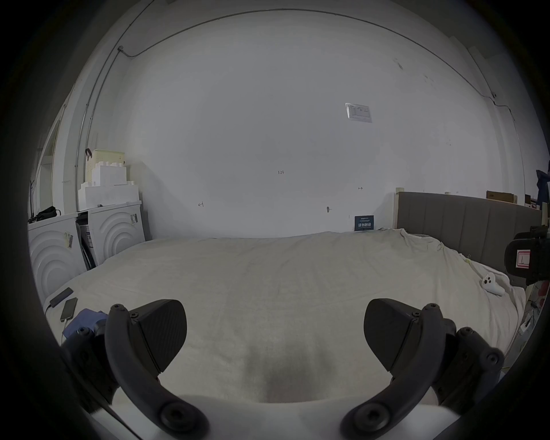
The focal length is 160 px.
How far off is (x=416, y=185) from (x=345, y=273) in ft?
4.117

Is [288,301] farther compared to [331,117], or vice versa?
[331,117]

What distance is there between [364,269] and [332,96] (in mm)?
1264

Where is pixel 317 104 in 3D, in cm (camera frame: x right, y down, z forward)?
(32.7, -89.7, 102.4)

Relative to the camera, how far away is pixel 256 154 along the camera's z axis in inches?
44.07

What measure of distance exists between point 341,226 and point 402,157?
0.847 m

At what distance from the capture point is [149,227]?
49.40 inches

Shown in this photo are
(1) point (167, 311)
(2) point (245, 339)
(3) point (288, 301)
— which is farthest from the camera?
(3) point (288, 301)

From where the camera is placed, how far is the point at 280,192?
3.805 feet

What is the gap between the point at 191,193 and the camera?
118.7 cm

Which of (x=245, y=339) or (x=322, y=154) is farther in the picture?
(x=322, y=154)

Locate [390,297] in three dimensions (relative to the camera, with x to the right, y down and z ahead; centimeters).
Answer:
(34.7, 23.3, 37.4)

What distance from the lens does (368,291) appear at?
42.7cm

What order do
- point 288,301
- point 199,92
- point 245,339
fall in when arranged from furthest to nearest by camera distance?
point 199,92, point 288,301, point 245,339

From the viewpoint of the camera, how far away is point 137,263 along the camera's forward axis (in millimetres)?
641

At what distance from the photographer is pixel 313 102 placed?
102.3 centimetres

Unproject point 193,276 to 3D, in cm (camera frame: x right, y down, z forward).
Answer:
(-32.7, 22.4, 56.8)

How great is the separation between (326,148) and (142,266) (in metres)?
1.374

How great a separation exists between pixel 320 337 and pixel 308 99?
1.413 metres

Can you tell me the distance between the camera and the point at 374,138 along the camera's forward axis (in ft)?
3.435

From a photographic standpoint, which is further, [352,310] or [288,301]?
[288,301]

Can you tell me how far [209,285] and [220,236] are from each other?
75.7cm

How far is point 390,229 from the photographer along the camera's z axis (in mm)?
1037
